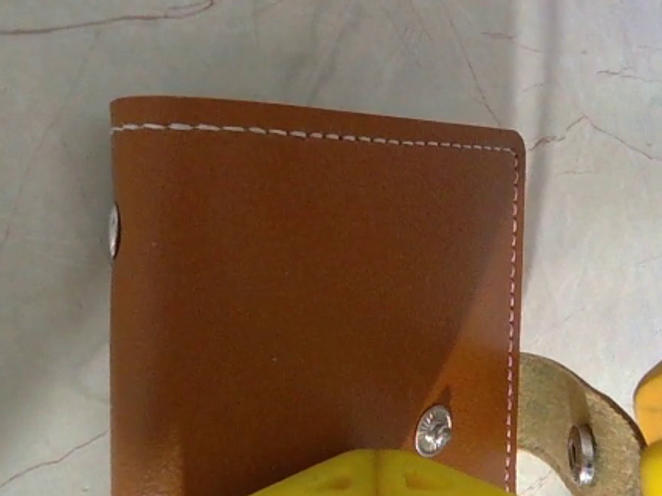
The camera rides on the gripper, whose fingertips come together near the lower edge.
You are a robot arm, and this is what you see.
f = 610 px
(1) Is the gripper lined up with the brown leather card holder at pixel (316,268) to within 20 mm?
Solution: nope
